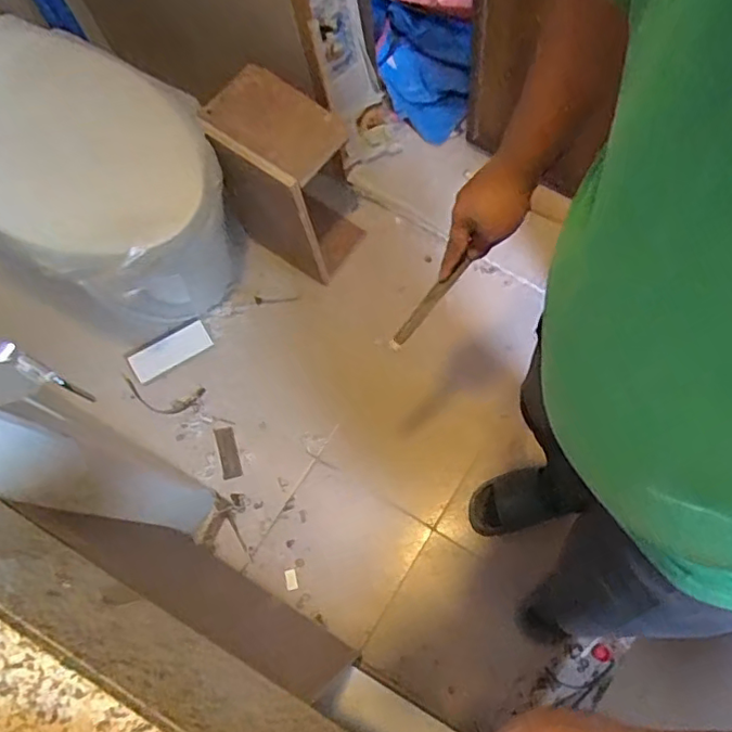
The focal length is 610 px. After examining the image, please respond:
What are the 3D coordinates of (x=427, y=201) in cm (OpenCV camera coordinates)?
(15.7, -39.5, 152.4)

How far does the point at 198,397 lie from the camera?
1.457m

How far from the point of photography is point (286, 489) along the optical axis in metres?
1.364

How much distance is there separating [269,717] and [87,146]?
1.159 meters

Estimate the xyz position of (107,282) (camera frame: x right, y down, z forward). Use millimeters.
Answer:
(-426, -135, 1122)

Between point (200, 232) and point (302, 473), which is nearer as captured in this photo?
point (200, 232)

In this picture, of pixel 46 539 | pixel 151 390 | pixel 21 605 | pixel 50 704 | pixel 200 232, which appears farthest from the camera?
pixel 151 390

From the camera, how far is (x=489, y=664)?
1199mm

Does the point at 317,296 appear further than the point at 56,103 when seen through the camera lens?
Yes

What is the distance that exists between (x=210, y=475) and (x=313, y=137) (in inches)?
28.91

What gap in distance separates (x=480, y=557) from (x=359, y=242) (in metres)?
0.794

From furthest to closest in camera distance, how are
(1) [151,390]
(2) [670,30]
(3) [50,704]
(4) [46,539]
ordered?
(1) [151,390]
(4) [46,539]
(3) [50,704]
(2) [670,30]

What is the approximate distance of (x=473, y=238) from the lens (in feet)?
2.212

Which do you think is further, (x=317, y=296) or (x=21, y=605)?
(x=317, y=296)

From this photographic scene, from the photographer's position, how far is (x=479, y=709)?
1.148 metres

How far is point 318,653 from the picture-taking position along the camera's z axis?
122.4 cm

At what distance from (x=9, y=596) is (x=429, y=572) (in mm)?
913

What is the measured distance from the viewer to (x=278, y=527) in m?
1.332

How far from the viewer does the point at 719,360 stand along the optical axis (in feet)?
0.848

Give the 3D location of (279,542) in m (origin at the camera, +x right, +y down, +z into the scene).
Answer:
(-0.181, 0.382, 1.324)

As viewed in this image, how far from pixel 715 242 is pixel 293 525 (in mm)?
1198

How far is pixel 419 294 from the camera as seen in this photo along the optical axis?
4.900 ft

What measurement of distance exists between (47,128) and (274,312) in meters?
0.542
